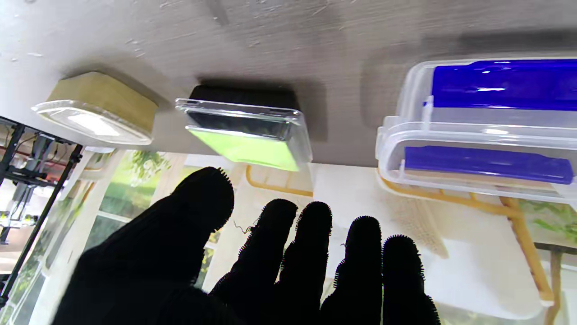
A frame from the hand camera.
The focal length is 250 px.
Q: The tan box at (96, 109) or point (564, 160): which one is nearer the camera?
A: point (564, 160)
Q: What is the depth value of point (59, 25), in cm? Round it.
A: 25 centimeters
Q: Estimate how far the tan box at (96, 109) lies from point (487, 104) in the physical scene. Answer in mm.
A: 417 millimeters
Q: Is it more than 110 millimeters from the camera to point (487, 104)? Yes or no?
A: yes
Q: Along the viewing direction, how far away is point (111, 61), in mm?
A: 304 millimeters
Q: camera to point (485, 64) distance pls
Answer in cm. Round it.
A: 16 centimeters
